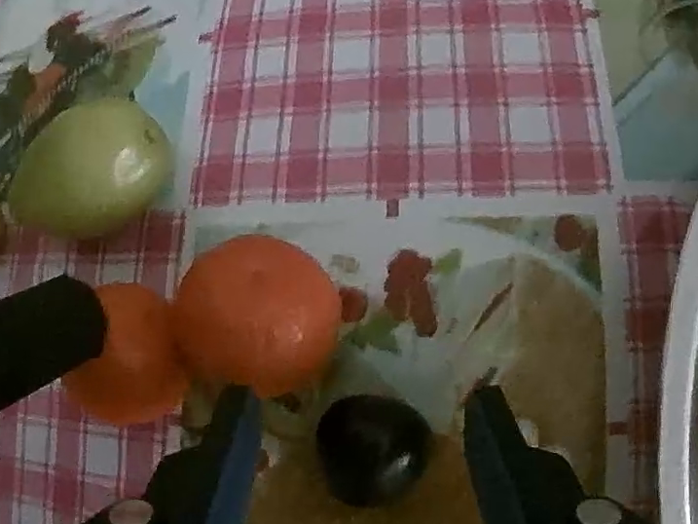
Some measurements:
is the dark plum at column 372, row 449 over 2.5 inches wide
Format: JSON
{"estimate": false}

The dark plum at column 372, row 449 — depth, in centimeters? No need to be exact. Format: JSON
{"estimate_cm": 13}

